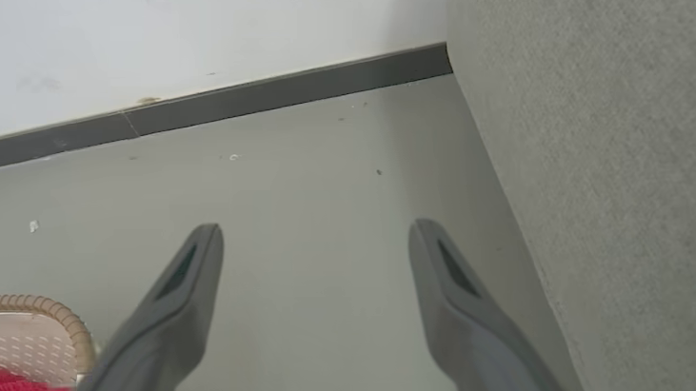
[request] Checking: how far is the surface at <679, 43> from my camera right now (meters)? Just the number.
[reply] 0.161
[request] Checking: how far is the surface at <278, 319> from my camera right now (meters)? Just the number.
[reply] 0.411
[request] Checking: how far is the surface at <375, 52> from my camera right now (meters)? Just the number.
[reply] 0.524
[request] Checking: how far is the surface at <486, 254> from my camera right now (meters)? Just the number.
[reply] 0.429
